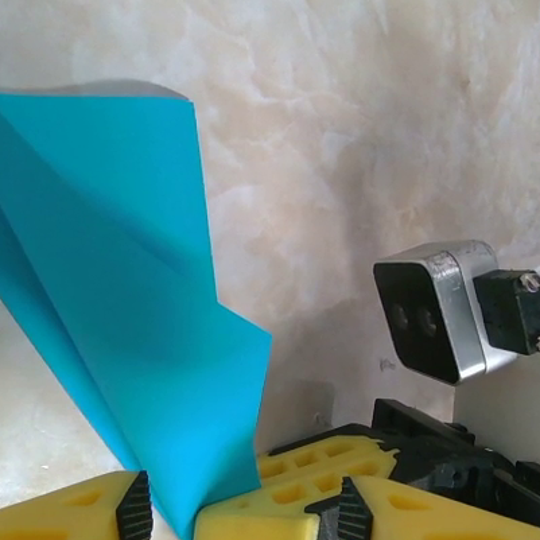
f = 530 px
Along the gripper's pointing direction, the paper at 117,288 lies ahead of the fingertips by 5 cm.
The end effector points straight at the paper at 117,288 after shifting 3 cm to the left and 2 cm up.
